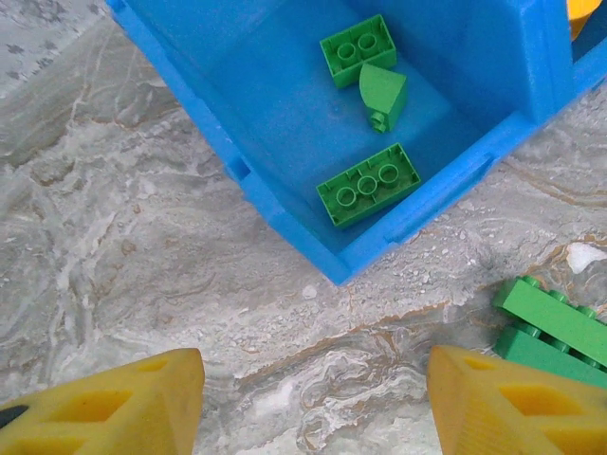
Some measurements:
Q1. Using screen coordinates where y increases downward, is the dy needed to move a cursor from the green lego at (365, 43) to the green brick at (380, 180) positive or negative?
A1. positive

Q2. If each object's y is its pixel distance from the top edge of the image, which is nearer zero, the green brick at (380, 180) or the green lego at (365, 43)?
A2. the green lego

